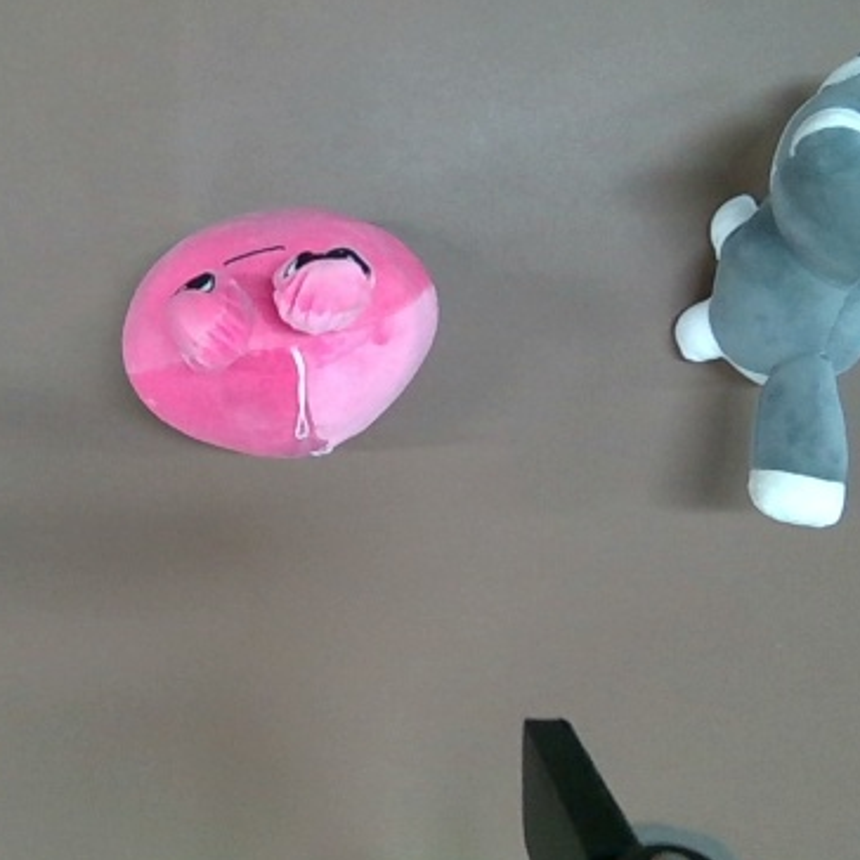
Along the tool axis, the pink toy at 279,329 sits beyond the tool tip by 325 millimetres.
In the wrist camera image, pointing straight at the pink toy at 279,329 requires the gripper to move up.
